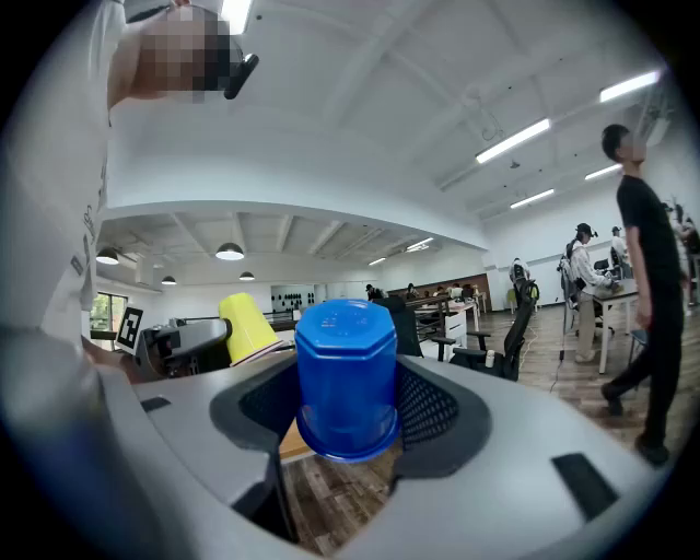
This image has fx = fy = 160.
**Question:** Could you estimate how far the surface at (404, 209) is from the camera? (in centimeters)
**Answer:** about 247 cm

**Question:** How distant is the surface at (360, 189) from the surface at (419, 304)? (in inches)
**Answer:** about 76 in

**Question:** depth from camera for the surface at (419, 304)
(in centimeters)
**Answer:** about 251 cm

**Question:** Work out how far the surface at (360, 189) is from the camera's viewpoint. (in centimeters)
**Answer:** about 207 cm

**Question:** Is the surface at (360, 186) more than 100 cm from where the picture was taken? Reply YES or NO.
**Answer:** YES

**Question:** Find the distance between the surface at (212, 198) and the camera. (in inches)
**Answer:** about 46 in

